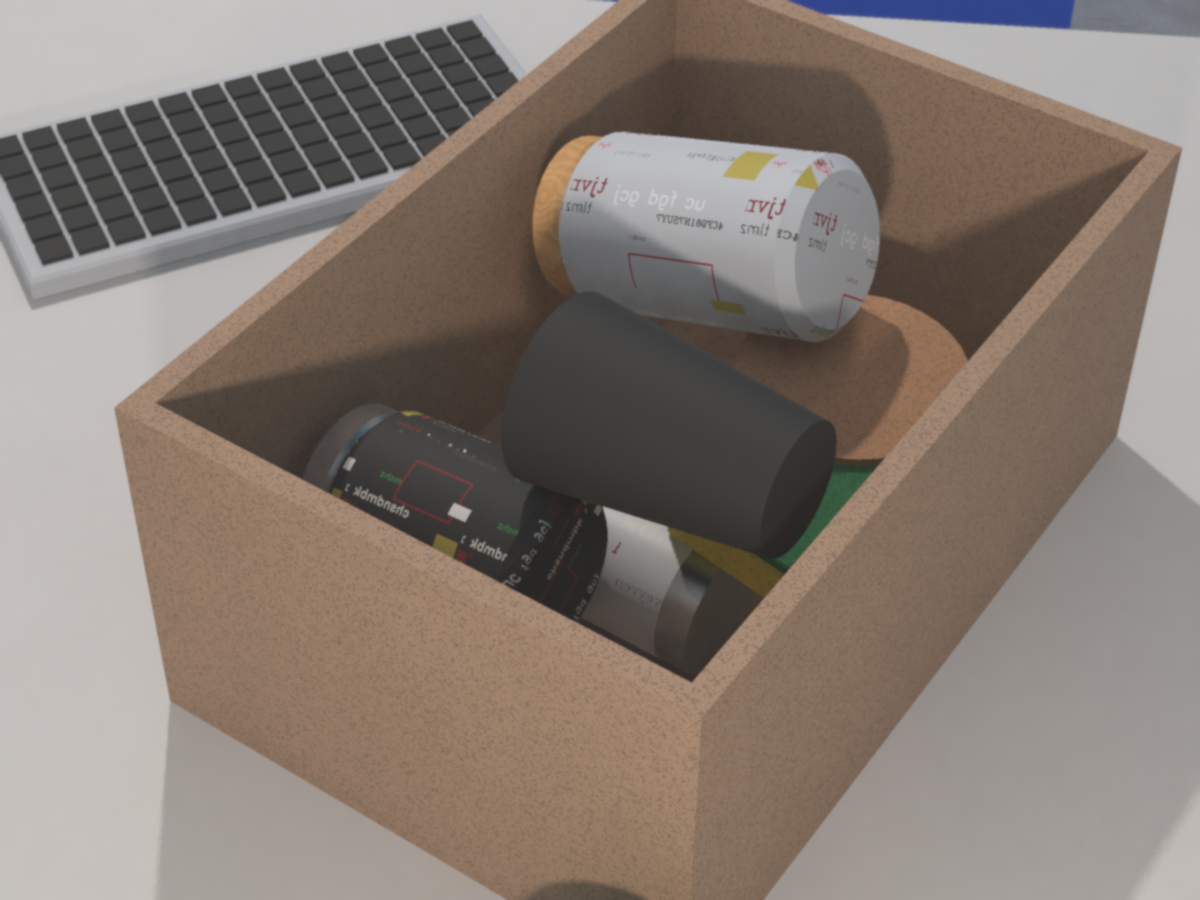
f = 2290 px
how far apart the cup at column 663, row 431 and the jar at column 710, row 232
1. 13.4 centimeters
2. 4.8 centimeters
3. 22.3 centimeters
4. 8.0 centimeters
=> 1
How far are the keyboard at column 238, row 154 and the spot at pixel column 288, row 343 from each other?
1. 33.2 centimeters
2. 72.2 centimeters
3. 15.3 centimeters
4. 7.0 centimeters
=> 1
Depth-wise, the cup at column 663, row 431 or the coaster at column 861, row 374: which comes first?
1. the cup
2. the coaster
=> 1
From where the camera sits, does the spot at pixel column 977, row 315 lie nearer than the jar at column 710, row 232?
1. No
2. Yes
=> 1
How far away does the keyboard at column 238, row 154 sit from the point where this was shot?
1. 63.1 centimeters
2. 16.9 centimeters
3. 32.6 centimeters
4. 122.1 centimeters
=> 4
